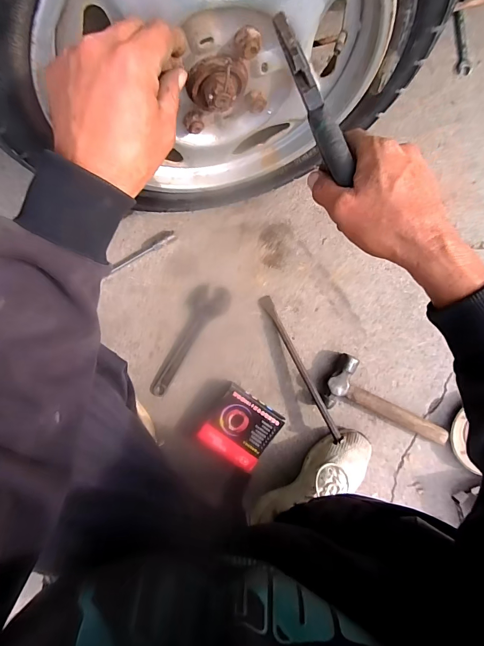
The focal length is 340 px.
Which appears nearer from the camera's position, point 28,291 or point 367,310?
point 28,291

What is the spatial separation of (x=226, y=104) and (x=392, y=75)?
0.577 feet

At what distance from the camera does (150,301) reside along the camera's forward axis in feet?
2.177

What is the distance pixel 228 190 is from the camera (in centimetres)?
49.9

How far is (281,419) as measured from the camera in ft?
2.105

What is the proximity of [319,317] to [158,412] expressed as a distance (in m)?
0.368

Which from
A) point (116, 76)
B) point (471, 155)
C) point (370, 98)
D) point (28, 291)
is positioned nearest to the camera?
point (116, 76)

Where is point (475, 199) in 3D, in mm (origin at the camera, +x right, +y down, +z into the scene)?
(443, -234, 640)

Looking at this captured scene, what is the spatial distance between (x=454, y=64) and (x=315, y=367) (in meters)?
0.630

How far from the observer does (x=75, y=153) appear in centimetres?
23.2

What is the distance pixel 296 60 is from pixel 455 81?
592mm

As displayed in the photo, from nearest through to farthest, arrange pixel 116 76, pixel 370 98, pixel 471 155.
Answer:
pixel 116 76
pixel 370 98
pixel 471 155

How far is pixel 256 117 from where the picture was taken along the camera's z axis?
15.37 inches

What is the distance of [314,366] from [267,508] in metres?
0.281

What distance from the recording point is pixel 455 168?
644 mm

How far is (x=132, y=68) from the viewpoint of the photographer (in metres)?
0.215

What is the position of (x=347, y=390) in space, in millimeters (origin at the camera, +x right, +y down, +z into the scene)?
(198, 127, 631)

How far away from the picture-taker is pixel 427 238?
239mm

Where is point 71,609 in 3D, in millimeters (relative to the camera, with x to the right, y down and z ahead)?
(-113, 191, 225)

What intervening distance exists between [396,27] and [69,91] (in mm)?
285

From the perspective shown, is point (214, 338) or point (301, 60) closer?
point (301, 60)

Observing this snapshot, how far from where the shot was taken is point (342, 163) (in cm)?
27.2

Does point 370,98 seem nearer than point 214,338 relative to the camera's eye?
Yes
